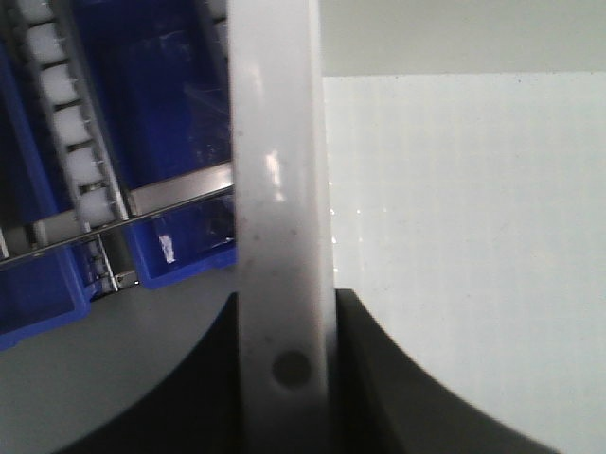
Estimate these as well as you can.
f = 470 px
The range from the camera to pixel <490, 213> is 0.309 meters.
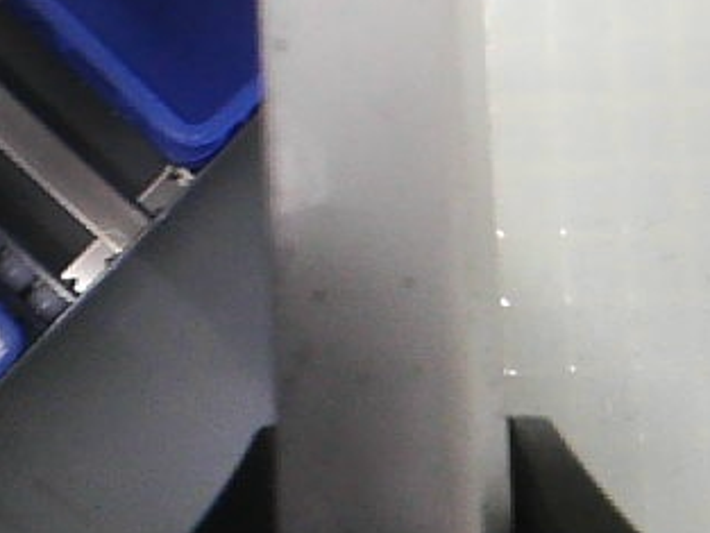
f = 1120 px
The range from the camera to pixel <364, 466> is 0.086 meters.
